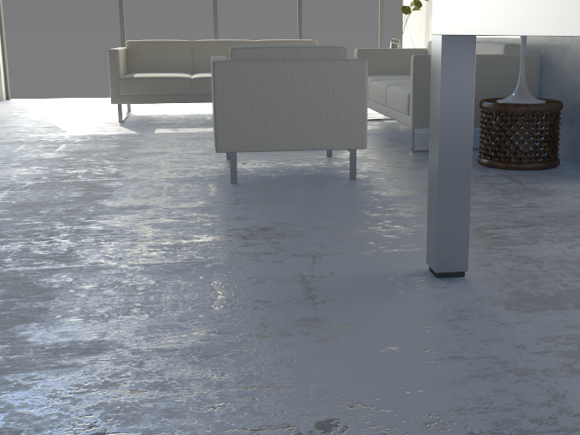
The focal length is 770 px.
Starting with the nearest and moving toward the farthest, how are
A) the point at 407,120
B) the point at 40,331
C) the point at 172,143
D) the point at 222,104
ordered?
the point at 40,331
the point at 222,104
the point at 407,120
the point at 172,143

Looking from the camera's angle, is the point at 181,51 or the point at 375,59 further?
the point at 181,51

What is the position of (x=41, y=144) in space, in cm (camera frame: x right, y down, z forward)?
(-164, -48, 522)

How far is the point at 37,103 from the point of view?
823 centimetres

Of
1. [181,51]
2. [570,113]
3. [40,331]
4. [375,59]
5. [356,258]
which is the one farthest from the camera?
[181,51]

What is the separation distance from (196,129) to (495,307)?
418 centimetres

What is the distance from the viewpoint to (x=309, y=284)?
228 cm

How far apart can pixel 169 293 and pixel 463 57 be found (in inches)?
42.2

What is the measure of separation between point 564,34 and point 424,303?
0.92m

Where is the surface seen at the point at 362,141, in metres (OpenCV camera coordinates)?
(0.36, -0.37, 3.82)

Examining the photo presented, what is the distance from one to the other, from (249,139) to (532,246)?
1600mm

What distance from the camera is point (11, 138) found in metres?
5.54

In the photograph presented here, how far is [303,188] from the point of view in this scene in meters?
3.68

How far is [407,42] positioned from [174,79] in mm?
2672

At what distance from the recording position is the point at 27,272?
2.46 metres

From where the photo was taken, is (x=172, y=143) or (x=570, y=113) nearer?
(x=570, y=113)

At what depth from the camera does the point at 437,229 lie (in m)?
2.27

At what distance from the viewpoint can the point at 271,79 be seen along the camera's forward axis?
12.1 ft

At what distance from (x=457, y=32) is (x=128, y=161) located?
2868mm

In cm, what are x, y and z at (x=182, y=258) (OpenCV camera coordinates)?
(-35, 14, 256)

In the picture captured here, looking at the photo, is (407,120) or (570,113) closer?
(570,113)

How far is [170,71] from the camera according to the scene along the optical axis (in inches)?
274

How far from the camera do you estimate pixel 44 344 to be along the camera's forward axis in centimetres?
189
